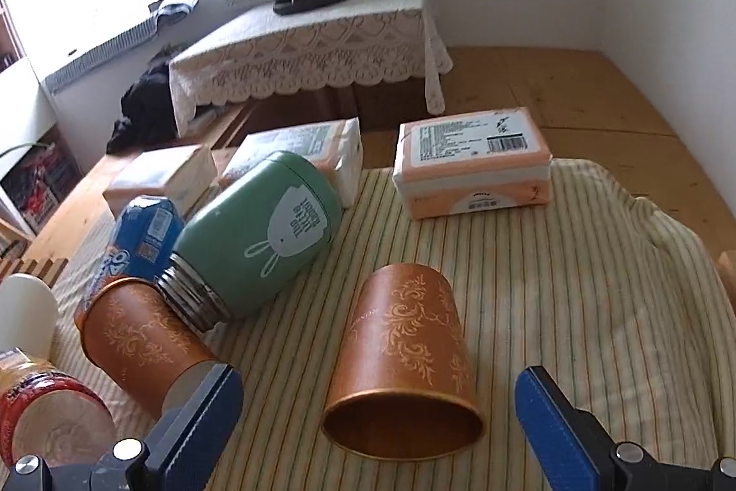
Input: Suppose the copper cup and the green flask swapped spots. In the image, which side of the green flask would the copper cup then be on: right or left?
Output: left
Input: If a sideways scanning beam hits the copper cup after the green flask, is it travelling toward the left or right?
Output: right
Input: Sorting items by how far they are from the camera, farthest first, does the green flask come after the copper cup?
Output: no
